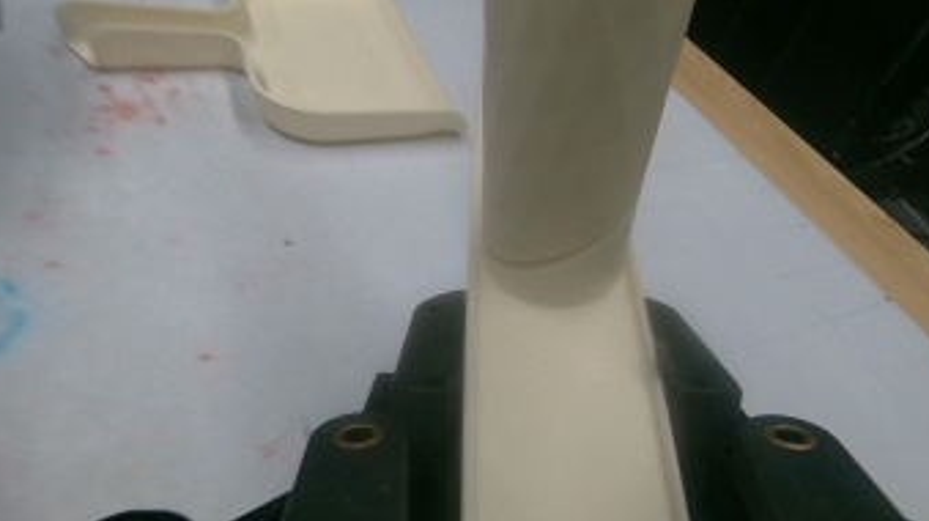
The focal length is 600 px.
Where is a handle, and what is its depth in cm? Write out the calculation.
Location: (124, 37)
Edges: (63, 34), (239, 40)
Size in pixels = √((239 - 63)² + (40 - 34)²) = 176 px
True size ≈ 8.3 cm
Depth = focal length · true size / size in pixels = 600 · 8.3 / 176 = 28.3 cm
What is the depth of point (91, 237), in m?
0.231
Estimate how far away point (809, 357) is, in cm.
26.4
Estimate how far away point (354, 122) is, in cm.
28.7
